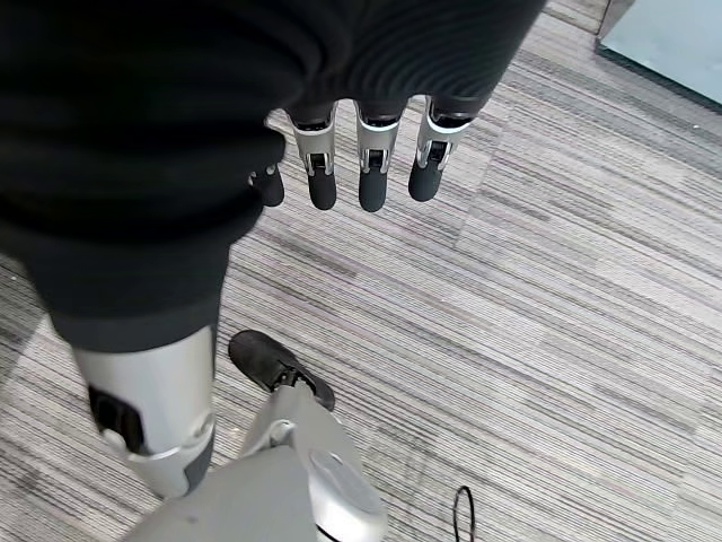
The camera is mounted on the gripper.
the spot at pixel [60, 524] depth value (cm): 48.7
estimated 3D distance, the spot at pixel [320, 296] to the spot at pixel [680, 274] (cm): 58.1
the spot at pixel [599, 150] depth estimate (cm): 60.7
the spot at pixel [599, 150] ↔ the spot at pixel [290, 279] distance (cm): 56.9
